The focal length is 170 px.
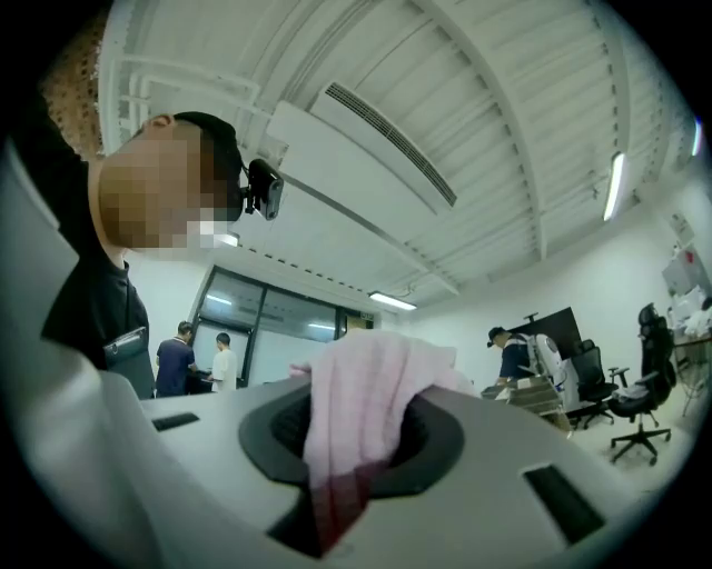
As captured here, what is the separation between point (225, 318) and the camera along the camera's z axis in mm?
2307

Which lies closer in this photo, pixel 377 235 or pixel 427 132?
pixel 427 132

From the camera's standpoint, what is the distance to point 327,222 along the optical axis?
204.7 cm

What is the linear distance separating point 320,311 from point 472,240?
308.5cm

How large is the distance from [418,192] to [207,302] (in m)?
3.286

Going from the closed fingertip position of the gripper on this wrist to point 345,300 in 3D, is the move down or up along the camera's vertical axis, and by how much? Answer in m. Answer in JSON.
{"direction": "down", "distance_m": 0.337}

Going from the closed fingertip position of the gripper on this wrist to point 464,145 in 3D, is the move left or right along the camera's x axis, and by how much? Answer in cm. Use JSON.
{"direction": "right", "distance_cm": 101.0}

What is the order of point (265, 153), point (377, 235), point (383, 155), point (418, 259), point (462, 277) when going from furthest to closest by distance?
point (462, 277), point (418, 259), point (377, 235), point (265, 153), point (383, 155)

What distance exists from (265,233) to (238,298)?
4.183ft

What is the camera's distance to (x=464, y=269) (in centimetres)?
286.9

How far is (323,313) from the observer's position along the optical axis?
138.68 inches

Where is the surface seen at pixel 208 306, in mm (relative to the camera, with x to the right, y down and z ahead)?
(-2364, 381, 2201)

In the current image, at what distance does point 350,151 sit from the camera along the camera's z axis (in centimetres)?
104.1

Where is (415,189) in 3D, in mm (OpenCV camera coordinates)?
(524, -807, 1298)

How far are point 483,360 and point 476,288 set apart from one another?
4.777ft

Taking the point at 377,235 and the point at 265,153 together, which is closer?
the point at 265,153

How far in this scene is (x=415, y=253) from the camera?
2437 millimetres

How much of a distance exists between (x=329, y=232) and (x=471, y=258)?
94.69 inches

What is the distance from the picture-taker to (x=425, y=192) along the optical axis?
4.292 feet

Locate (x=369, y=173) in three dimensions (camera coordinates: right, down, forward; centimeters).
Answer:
(11.9, -86.1, 118.9)

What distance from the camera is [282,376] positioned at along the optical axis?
249.6cm

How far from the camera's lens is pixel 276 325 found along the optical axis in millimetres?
2818

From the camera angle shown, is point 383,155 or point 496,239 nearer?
point 383,155

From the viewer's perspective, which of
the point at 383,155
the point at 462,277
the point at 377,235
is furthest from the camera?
the point at 462,277

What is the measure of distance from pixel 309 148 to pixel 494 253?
10.320 ft

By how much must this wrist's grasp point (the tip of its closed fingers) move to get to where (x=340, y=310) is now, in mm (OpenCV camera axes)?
(-310, 588, 3687)

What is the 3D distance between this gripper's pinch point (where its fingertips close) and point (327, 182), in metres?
1.470
